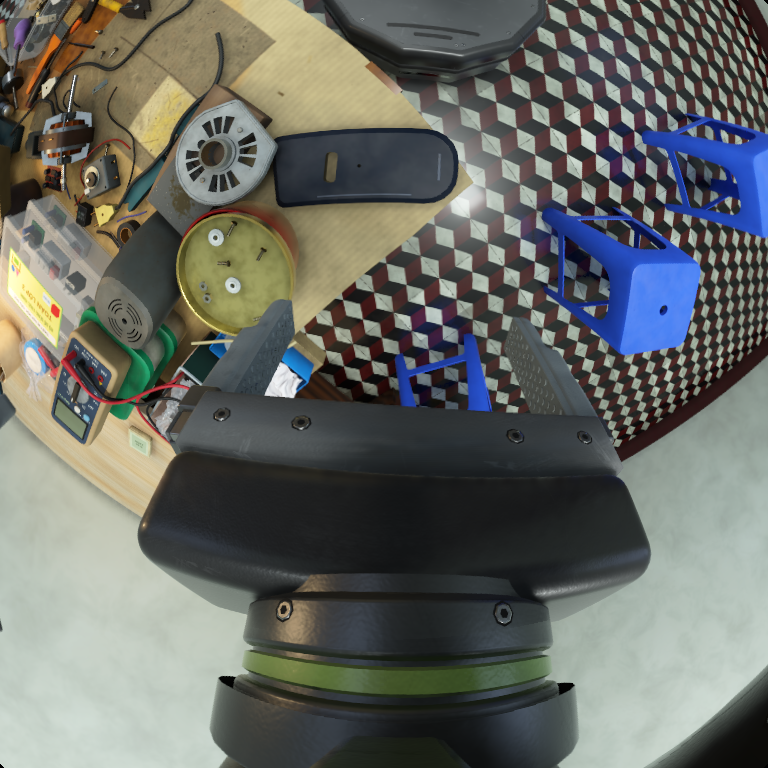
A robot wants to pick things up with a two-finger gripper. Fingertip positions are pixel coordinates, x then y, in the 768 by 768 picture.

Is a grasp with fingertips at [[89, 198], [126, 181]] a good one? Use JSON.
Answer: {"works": true}

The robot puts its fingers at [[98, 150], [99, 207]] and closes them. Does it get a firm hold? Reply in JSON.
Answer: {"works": true}

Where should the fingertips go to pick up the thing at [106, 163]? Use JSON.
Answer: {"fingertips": [[98, 150], [107, 203]]}

